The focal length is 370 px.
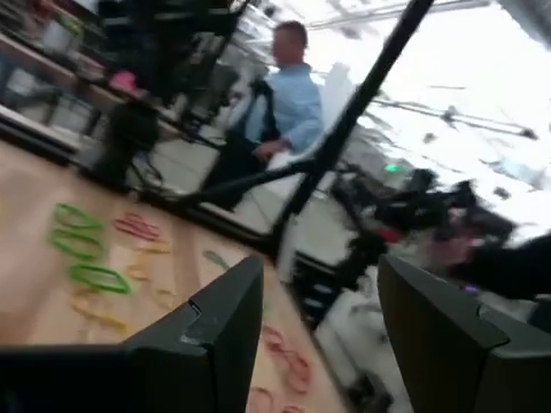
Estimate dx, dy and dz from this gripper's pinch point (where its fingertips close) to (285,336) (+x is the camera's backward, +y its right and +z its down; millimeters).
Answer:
(-435, -1, 171)

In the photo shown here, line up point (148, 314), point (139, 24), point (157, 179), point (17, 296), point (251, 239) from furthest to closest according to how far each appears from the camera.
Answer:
point (251, 239), point (157, 179), point (139, 24), point (148, 314), point (17, 296)

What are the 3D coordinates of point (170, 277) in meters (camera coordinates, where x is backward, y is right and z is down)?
(-0.522, -0.145, 0.098)

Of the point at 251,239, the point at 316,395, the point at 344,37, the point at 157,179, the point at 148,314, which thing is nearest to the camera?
the point at 148,314

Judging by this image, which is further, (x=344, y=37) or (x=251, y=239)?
(x=344, y=37)

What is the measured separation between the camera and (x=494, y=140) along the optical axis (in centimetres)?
338.6

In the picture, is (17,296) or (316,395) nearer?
(17,296)

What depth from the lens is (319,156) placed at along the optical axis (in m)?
0.751

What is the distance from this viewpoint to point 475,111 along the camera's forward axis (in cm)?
342.5

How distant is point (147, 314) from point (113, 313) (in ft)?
0.129

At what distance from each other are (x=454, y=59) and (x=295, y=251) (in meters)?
3.453

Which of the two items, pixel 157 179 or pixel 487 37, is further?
pixel 487 37

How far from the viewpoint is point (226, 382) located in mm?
69

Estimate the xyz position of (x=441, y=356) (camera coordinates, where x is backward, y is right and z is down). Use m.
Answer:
(-0.070, 0.032, 0.029)

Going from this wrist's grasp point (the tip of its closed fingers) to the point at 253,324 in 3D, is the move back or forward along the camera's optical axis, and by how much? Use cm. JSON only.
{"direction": "back", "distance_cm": 1.8}

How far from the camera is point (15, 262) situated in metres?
0.388

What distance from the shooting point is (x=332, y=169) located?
75.7 centimetres

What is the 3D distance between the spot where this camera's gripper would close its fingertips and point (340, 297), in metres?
0.740

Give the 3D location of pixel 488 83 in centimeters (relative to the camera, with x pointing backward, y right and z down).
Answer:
(-336.6, 199.4, -115.6)

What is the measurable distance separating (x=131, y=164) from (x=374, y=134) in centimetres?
305.6

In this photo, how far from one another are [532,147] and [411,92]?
121.9 centimetres

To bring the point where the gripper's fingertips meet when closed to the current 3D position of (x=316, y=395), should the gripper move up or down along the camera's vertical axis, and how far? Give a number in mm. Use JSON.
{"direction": "down", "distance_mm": 215}

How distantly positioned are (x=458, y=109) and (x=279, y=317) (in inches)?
139.02

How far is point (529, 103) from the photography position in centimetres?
329.0

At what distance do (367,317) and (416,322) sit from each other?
300.1 cm

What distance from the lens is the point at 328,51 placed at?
10.838 ft

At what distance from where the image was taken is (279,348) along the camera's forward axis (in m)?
0.508
